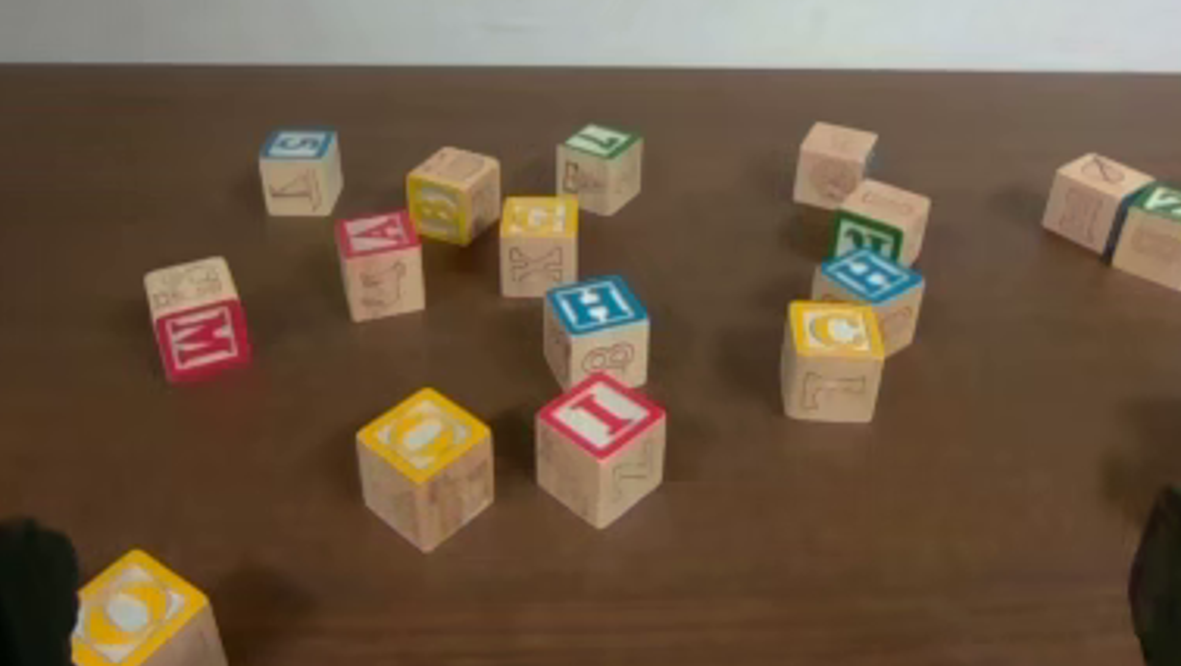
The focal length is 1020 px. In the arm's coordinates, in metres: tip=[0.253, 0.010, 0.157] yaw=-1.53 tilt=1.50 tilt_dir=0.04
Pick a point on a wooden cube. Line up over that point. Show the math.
Wooden cube: at (423, 445)
Spot straight below the gripper: below the image
Error right in the image ≈ -0.043 m
Error up in the image ≈ 0.164 m
Image right, in the arm's axes = (cos(yaw), sin(yaw)) = (cos(-1.53), sin(-1.53)) = (0.041, -0.999)
Image up, in the arm's axes = (-sin(yaw), cos(yaw)) = (0.999, 0.041)
Move = error right × image right + error up × image up = -0.043 × (0.041, -0.999) + 0.164 × (0.999, 0.041) = (0.162, 0.050) m
Goal = tip + move = (0.253, 0.010) + (0.162, 0.050) = (0.415, 0.060) m
Distance to move = √(0.162² + 0.050²) = 0.170 m
Lined up before the move (within 0.02 m)? 0.170 ≥ 0.02, so no
